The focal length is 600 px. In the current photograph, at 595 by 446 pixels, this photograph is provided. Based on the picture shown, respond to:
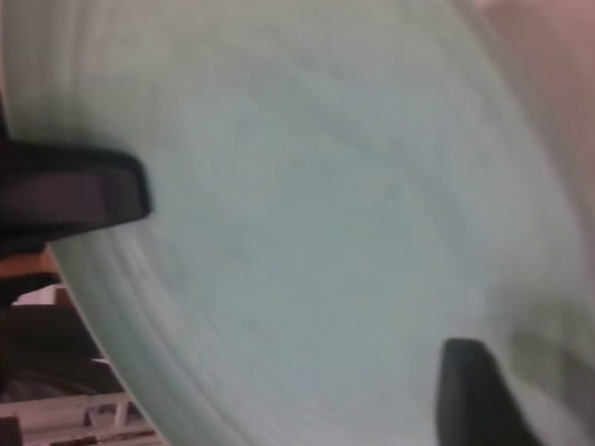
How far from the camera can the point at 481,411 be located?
0.095 m

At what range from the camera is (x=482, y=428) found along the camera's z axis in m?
0.090

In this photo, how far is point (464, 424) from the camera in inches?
3.61

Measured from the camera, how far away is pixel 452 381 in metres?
0.109

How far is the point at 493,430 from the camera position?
0.090m
